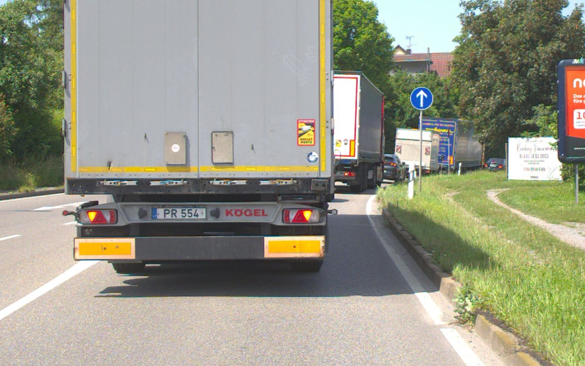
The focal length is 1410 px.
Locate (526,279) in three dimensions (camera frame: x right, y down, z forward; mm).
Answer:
(2181, 900, 13200)

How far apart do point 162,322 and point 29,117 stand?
111 feet

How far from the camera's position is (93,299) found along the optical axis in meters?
13.5

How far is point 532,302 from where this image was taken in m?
10.9

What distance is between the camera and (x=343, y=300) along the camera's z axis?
527 inches

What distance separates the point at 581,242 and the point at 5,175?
61.2 feet

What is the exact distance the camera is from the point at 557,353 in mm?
8754

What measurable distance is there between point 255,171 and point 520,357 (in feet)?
14.7

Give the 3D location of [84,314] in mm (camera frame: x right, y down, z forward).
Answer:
(-1845, 1156, 12576)

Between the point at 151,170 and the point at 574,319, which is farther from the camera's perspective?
the point at 151,170

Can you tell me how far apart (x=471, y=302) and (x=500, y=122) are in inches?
2091

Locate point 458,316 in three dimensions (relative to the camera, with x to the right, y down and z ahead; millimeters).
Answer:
(1434, 1145, 12202)

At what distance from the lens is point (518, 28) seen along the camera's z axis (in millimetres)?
62623

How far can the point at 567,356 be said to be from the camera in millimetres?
8429

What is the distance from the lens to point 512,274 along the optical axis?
13.9 metres

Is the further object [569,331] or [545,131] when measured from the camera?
[545,131]

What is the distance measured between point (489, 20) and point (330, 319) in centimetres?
5939

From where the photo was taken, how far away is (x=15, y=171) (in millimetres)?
41349

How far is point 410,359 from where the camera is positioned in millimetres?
9848

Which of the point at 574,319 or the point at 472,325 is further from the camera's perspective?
the point at 472,325

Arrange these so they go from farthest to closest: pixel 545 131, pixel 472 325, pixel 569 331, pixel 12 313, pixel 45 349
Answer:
pixel 545 131 > pixel 12 313 > pixel 472 325 > pixel 45 349 > pixel 569 331

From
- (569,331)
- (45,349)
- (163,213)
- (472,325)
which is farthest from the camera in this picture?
(163,213)

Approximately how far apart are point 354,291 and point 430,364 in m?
4.48
